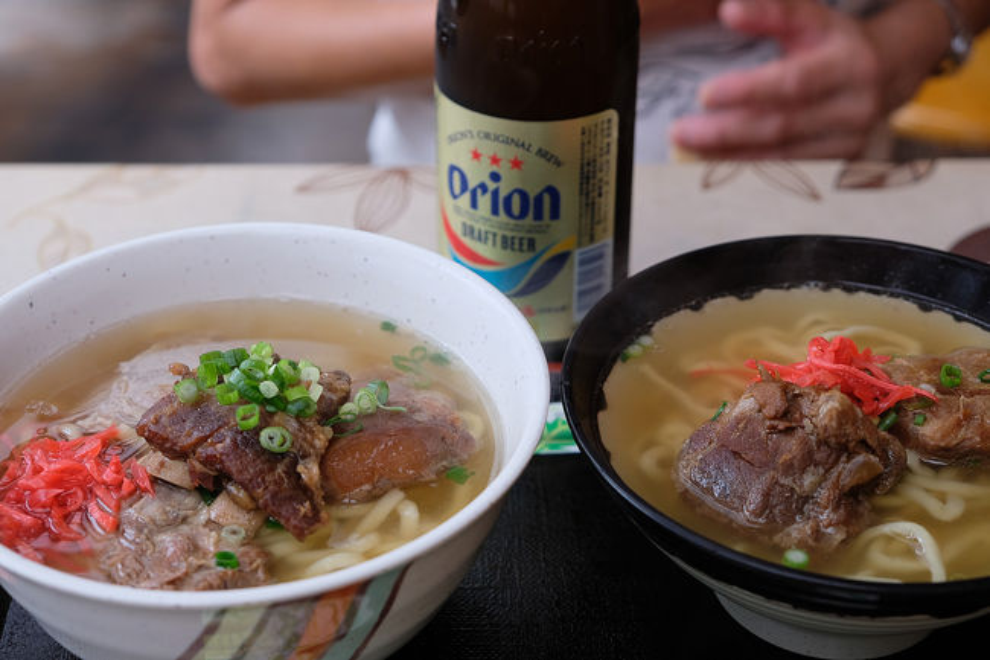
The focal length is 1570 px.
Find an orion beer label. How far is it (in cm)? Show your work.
Location: (530, 209)
Edge pixels: (439, 90), (579, 319)
Size in the image = √((579 - 439)² + (319 - 90)²) = 268 px
True size ≈ 9.2 cm
Distance from the camera = focal length × true size / size in the image = 1570 × 9.2 / 268 = 53.9 cm
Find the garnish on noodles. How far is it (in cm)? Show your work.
Location: (846, 374)
Edge pixels: (747, 360), (937, 398)
Size in the image = √((937 - 747)² + (398 - 360)²) = 194 px
True size ≈ 5.9 cm
Distance from the camera = focal length × true size / size in the image = 1570 × 5.9 / 194 = 47.7 cm
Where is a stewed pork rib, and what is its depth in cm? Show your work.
Location: (791, 465)
Edge pixels: (678, 462), (903, 468)
Size in the image = √((903 - 678)² + (468 - 462)²) = 225 px
True size ≈ 6.4 cm
Distance from the camera = focal length × true size / size in the image = 1570 × 6.4 / 225 = 44.7 cm
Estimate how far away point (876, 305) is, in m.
0.54
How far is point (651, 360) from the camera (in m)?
0.52
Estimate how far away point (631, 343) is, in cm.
51.6
